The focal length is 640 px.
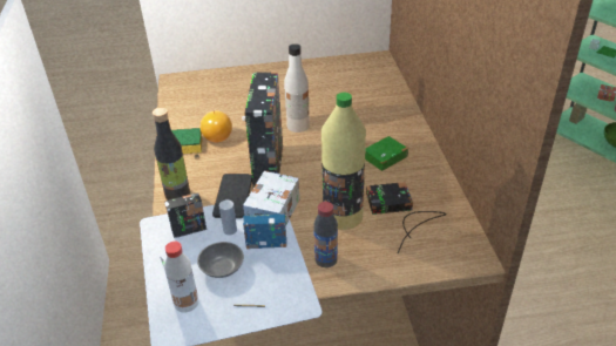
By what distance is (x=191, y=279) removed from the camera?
3.871 ft

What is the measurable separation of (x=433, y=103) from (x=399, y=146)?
150 millimetres

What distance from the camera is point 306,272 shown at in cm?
128.6

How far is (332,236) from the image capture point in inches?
48.99

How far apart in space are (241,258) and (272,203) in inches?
5.47

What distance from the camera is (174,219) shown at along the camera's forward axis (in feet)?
4.40

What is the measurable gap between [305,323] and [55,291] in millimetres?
821

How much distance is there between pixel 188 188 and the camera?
146.9cm

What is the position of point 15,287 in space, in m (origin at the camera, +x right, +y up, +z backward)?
(-0.659, -0.259, -1.424)

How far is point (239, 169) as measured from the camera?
5.100ft

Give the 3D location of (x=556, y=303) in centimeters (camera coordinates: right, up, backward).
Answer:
(84.9, -44.5, -217.1)

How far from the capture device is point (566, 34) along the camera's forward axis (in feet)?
3.11

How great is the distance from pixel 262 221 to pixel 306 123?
435 mm

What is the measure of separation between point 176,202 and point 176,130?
351 millimetres

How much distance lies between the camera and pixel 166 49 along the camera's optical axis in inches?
73.90

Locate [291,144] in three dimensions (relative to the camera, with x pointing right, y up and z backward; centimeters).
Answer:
(-4.2, 7.1, -162.6)

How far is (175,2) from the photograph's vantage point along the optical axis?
5.886 ft
